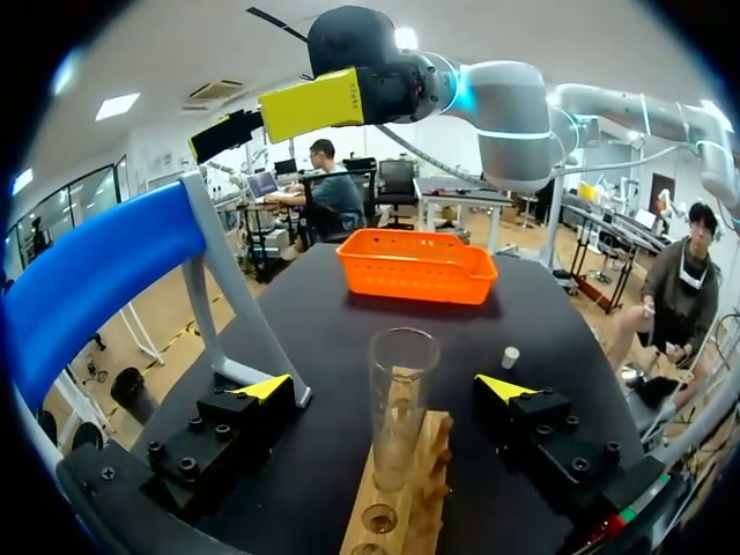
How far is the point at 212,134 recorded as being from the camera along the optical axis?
0.107 metres

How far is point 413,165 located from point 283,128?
3.421 m

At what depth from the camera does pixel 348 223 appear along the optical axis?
1.505 meters

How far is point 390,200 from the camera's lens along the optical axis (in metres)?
2.754

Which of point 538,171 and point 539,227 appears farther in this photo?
point 539,227

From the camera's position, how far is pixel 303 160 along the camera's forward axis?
504.6 cm

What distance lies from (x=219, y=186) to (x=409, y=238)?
3413 mm

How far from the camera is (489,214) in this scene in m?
4.179

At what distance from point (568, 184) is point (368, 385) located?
608.8 cm

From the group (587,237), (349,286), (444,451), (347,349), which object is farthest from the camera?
(587,237)

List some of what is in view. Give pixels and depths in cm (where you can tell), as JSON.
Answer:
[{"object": "clear glass test tube", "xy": [402, 400]}, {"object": "wooden rack", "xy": [400, 493], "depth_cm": 11.7}]

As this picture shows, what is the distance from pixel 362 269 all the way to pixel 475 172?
5029 millimetres

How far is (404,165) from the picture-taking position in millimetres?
3019

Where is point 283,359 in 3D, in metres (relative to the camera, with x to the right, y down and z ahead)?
(-0.106, 0.075, 0.244)

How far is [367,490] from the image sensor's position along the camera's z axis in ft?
0.391

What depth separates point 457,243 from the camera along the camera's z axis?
520 mm

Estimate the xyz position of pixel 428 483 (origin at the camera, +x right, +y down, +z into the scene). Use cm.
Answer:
(4.1, 17.4, 16.6)

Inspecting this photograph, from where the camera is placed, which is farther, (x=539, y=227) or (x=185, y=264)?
(x=539, y=227)
